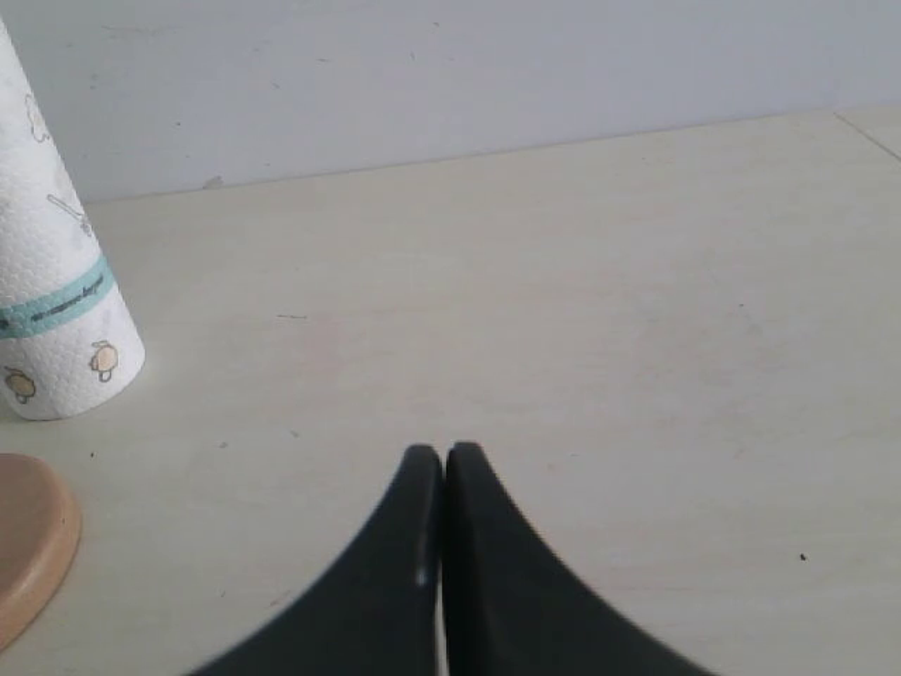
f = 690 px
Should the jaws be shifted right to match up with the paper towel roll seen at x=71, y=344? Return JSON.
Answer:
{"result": false}
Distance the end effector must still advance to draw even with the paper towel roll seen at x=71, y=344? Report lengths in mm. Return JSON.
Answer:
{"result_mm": 269}
